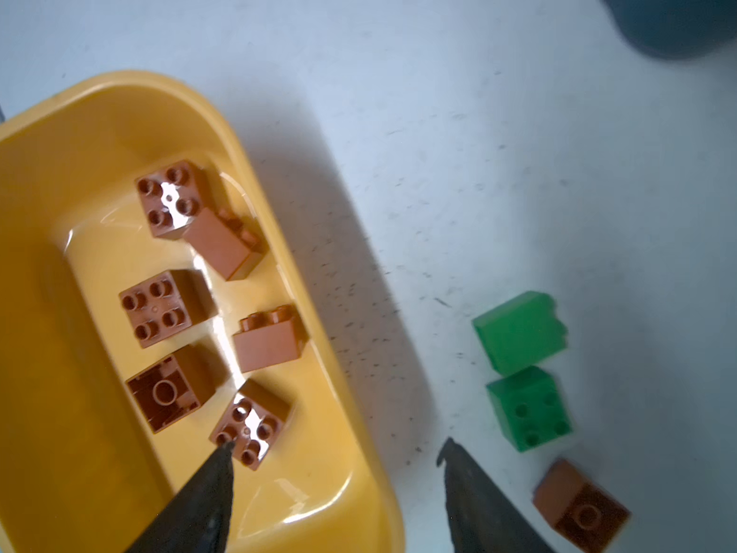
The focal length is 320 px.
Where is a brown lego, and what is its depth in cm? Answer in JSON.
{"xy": [579, 511], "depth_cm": 17.4}
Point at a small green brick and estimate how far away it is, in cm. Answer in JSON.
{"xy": [526, 400], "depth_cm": 17.3}
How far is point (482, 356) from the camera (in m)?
0.192
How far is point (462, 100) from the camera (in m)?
0.186
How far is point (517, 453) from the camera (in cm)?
19.5
